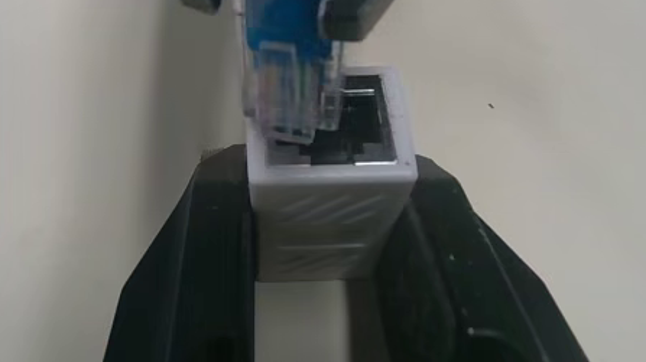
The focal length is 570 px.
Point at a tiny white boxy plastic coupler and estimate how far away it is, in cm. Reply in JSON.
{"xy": [325, 196], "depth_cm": 7.2}
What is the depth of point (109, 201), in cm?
10.8
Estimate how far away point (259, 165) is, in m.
0.07
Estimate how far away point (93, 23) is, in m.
0.14
